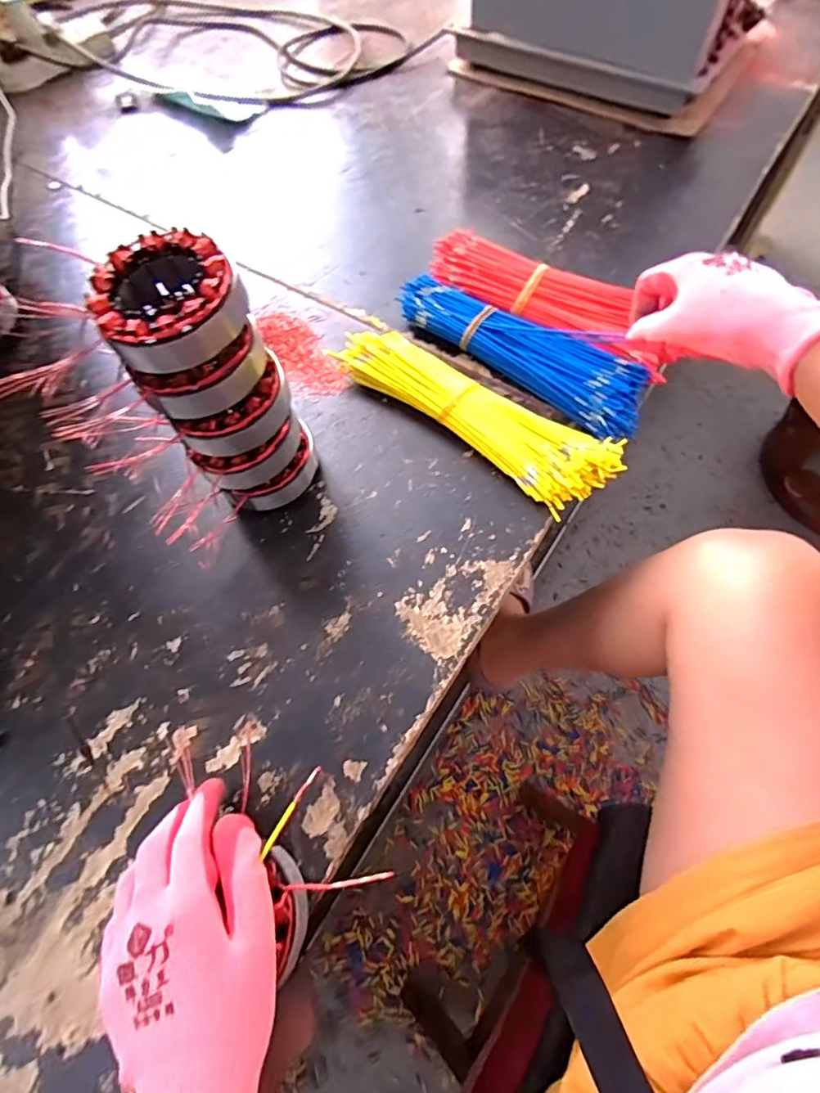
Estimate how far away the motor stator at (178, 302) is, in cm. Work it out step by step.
Edges: (102, 336), (232, 267)
Actual size ≈ 8.9 cm
Size in pixels = √((232 - 102)² + (336 - 267)²) = 147 px
Focal length ≈ 530 px
Distance = focal length × actual size / size in pixels = 530 × 8.9 / 147 = 32.1 cm
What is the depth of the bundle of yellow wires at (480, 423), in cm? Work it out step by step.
Edges: (333, 353), (603, 487)
Actual size ≈ 26.8 cm
Size in pixels = √((603 - 333)² + (487 - 353)²) = 301 px
Distance = focal length × actual size / size in pixels = 530 × 26.8 / 301 = 47.2 cm
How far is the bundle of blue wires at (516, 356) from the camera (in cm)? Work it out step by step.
Edges: (398, 300), (640, 408)
Actual size ≈ 24.9 cm
Size in pixels = √((640 - 398)² + (408 - 300)²) = 265 px
Distance = focal length × actual size / size in pixels = 530 × 24.9 / 265 = 49.8 cm
